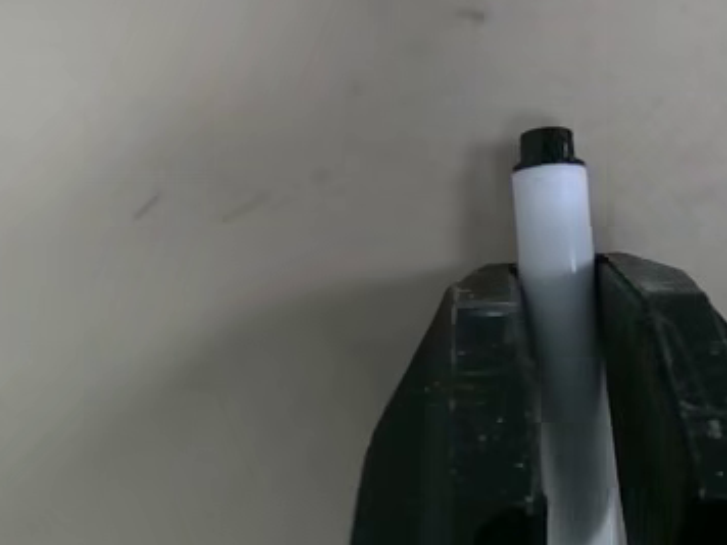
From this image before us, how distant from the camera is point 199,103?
0.120 meters

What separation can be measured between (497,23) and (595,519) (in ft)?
0.216

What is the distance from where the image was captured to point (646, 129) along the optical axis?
0.339 feet

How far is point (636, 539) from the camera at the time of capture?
3.06 inches

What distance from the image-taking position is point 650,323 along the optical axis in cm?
7.6

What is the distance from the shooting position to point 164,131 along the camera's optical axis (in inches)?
4.78

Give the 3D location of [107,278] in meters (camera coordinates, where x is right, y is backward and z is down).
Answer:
(-0.036, -0.122, 0.001)

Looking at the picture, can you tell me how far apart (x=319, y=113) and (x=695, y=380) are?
2.63 inches

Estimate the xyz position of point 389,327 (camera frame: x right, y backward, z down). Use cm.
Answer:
(0.4, -11.1, 0.7)

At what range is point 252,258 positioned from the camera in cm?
11.7

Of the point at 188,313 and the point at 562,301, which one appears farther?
the point at 188,313

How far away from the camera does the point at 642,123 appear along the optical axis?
0.104 m

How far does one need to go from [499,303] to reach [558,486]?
0.025 metres

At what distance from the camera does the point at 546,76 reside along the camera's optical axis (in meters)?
0.107

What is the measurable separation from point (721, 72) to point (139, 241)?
3.34 inches

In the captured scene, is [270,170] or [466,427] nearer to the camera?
[466,427]

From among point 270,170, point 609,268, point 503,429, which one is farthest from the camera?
point 270,170

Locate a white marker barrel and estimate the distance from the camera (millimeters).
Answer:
[558, 315], 95 millimeters
